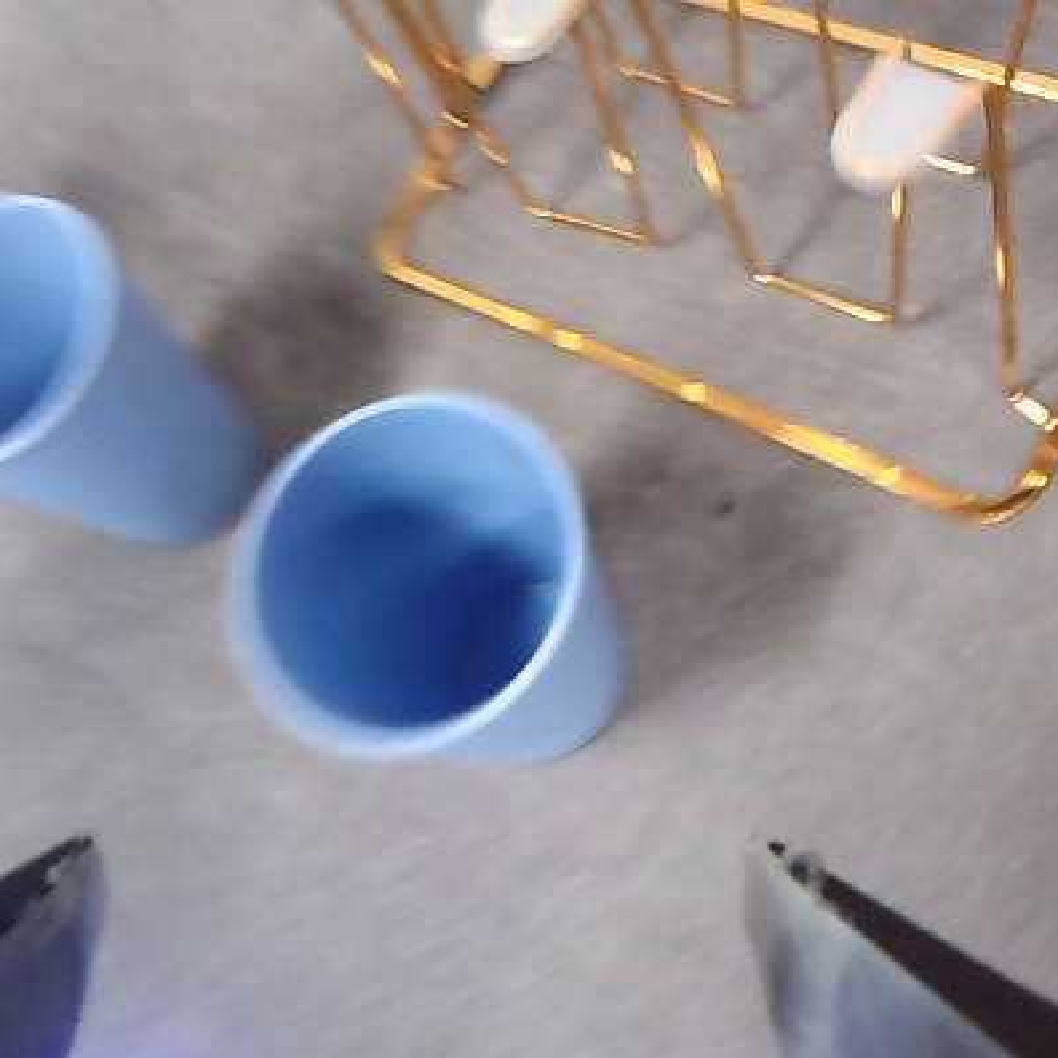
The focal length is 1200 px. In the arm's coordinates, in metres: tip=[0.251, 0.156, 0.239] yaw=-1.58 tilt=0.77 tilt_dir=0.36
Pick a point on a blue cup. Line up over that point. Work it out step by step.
Blue cup: pixel (17, 372)
Spot straight below the gripper: (719, 1008)
Gap right in the picture ≈ -0.199 m
Gap up in the picture ≈ 0.192 m
Picture right, in the arm's axes = (cos(yaw), sin(yaw)) = (cos(-1.58), sin(-1.58)) = (-0.009, -1.000)
Picture up, in the arm's axes = (-sin(yaw), cos(yaw)) = (1.000, -0.009)
Move = gap right * picture right + gap up * picture up = -0.199 * (-0.009, -1.000) + 0.192 * (1.000, -0.009) = (0.194, 0.197) m
Goal = tip + move = (0.251, 0.156) + (0.194, 0.197) = (0.445, 0.353) m
Length of the move = sqrt(0.194^2 + 0.197^2) = 0.276 m
Lined up already (within 0.02 m)? 0.276 >= 0.02, so no
